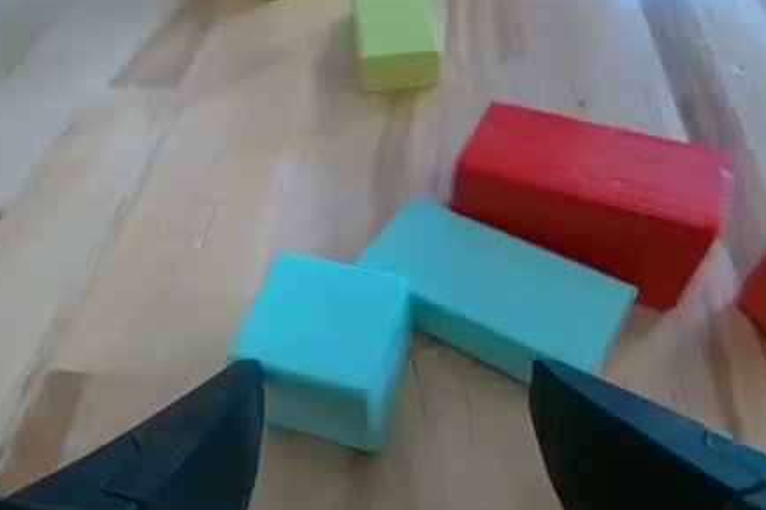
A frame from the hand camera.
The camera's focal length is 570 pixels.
(1) Measuring in pixels up from the bottom edge of the photo, is the light green bar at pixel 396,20 at a lesser height than the blue block at pixel 325,327?
Solution: no
(2) Dragging both straight at the camera, does the blue block at pixel 325,327 reach it before the light green bar?
Solution: yes
(3) Would the light green bar need a longer hook than the blue block at pixel 325,327 to pull it in to the camera?
Solution: yes
